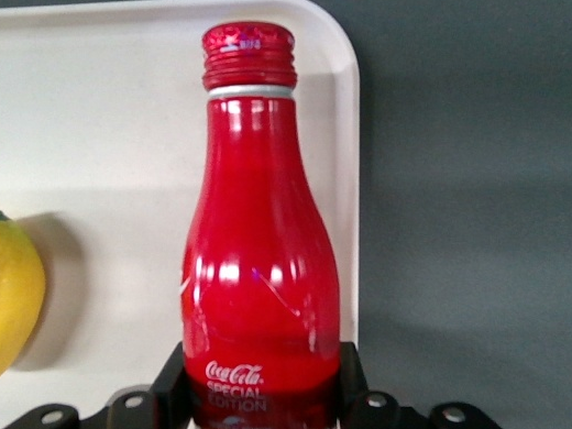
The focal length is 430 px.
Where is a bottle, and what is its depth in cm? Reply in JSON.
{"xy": [259, 290], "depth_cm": 11.4}
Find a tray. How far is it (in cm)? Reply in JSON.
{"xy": [68, 107], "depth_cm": 18.9}
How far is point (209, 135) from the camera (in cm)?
12.2
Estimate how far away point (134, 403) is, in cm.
10.7
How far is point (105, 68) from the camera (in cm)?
18.6
